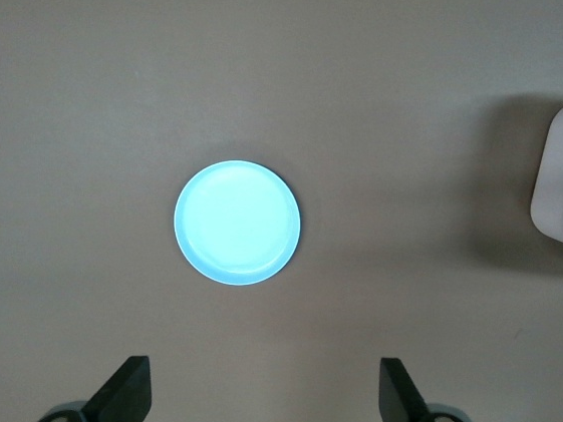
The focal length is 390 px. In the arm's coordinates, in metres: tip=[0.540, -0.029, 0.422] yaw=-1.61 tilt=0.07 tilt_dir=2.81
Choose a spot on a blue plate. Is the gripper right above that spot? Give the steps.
Blue plate: pixel (236, 213)
Spot straight below the gripper: (288, 229)
Gap right in the picture ≈ -0.078 m
Gap up in the picture ≈ 0.026 m
Picture right, in the arm's axes = (cos(yaw), sin(yaw)) = (cos(-1.61), sin(-1.61)) = (-0.039, -0.999)
Picture up, in the arm's axes = (-sin(yaw), cos(yaw)) = (0.999, -0.039)
Move = gap right × picture right + gap up × picture up = -0.078 × (-0.039, -0.999) + 0.026 × (0.999, -0.039) = (0.029, 0.077) m
New position = tip + move = (0.540, -0.029) + (0.029, 0.077) = (0.569, 0.048) m
Distance to move = √(0.029² + 0.077²) = 0.082 m
Lined up (within 0.02 m)? 0.082 ≥ 0.02, so no
